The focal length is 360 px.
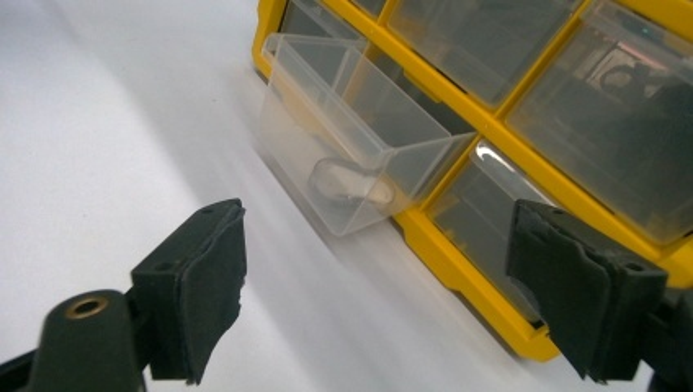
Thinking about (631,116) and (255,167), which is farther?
(255,167)

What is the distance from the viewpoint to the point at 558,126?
213 millimetres

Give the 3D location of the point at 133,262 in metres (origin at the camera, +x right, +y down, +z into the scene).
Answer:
(-0.117, 0.036, 0.194)

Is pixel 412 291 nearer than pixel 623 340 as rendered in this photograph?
No

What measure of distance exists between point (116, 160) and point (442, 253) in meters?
0.241

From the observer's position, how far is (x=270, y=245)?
0.238 meters

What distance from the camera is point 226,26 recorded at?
1.457 ft

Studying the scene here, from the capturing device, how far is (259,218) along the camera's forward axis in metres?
0.251

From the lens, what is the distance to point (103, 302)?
0.061 metres

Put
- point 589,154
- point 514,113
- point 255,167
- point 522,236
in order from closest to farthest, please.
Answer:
point 522,236 → point 589,154 → point 514,113 → point 255,167

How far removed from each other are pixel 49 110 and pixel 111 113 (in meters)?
0.036

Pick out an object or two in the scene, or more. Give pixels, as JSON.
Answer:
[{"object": "clear drawer", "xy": [360, 155]}]

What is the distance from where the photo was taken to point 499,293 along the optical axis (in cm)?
26.1

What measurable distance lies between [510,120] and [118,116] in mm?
281

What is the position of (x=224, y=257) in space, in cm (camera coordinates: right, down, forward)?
(-2.7, 1.4, 8.0)

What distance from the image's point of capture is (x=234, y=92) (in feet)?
1.148

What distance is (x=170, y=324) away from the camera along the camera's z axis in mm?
65

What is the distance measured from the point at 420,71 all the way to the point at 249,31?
29.4 cm
